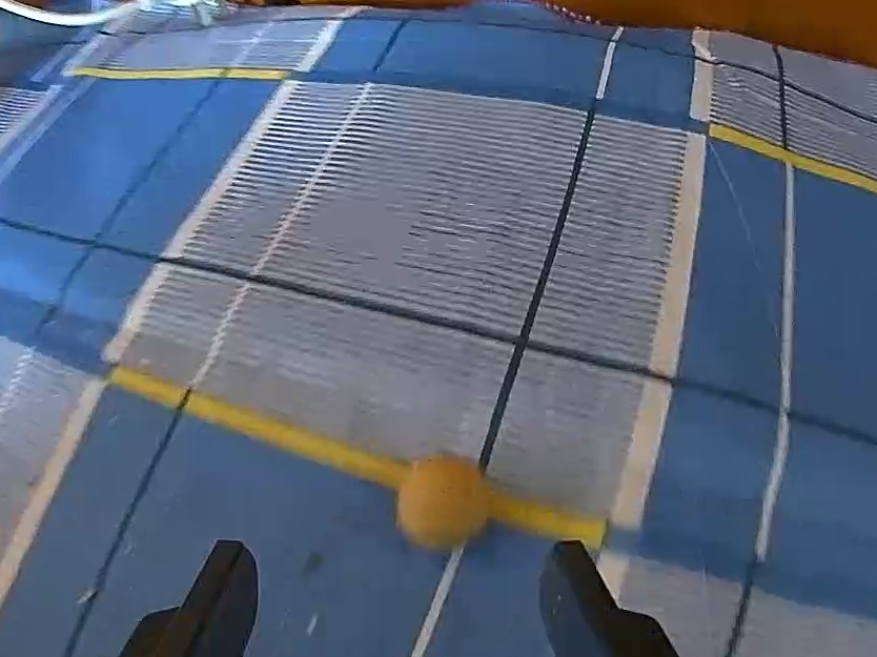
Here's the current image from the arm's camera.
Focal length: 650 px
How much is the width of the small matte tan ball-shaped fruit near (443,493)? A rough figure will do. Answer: Approx. 1 inch.
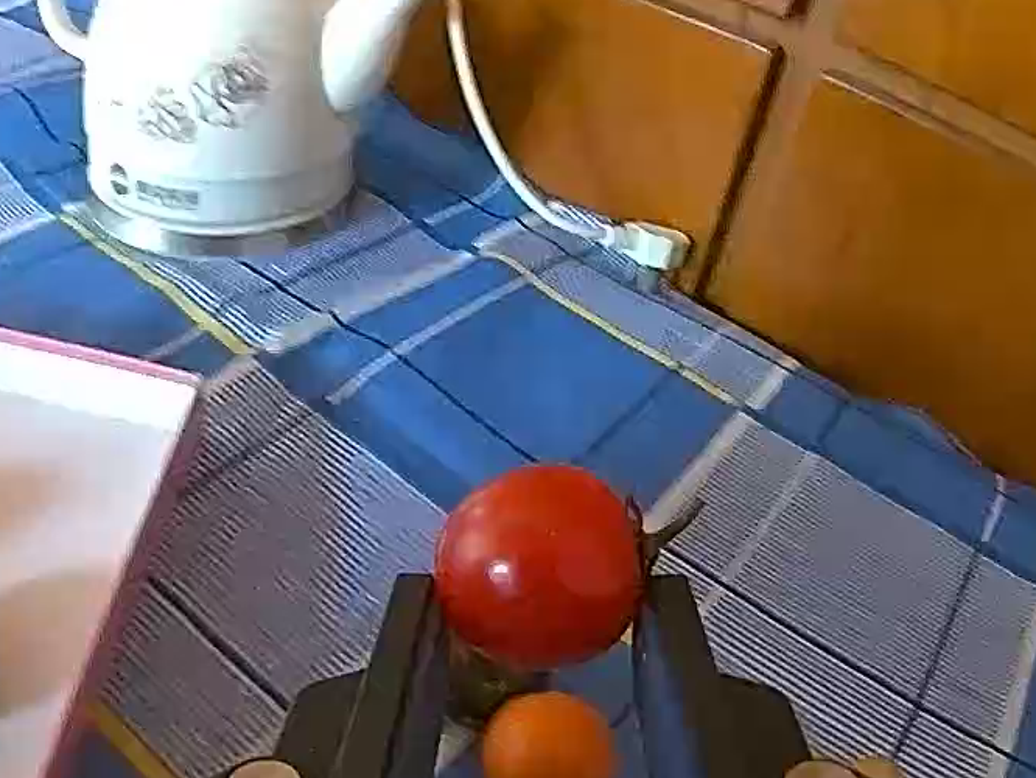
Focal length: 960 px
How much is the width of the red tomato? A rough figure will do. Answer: Approx. 1 inch.
